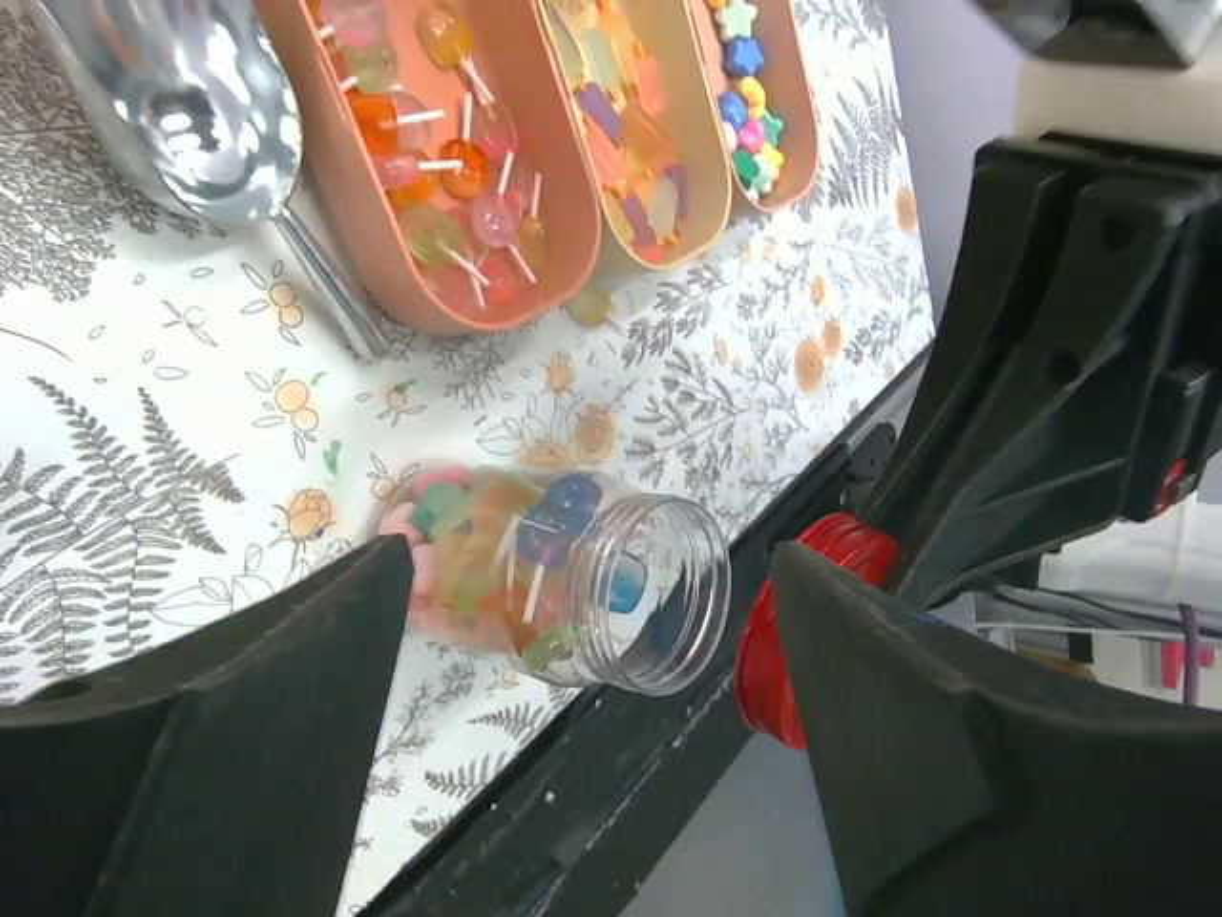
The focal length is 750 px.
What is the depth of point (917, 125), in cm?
66.5
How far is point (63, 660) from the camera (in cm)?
22.6
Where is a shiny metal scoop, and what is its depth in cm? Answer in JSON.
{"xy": [191, 96], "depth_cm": 21.5}
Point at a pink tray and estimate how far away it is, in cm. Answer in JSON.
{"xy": [468, 321], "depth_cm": 27.5}
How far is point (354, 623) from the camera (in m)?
0.12
